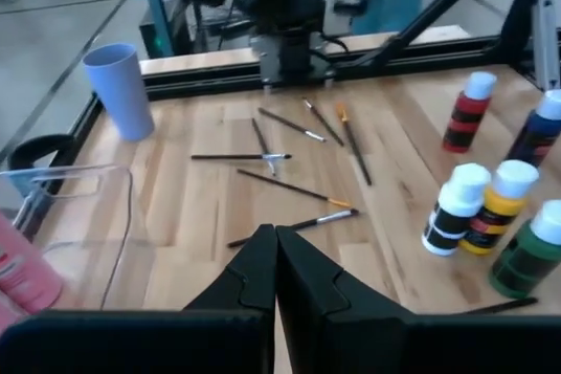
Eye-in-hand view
How about the yellow bottle located at [517, 174], does it exceed 71 mm across? True or false?
=> False
How far is it from the thin black paintbrush located at [348, 213] over to the yellow bottle located at [517, 174]? Reply in plain English.
=> The estimated distance from the yellow bottle located at [517, 174] to the thin black paintbrush located at [348, 213] is 159 mm.
If you measured from the camera, would the thin black paintbrush located at [348, 213] or the yellow bottle located at [517, 174] be closer? Reply in plain English.
=> The nearer to the camera, of the thin black paintbrush located at [348, 213] and the yellow bottle located at [517, 174], is the yellow bottle.
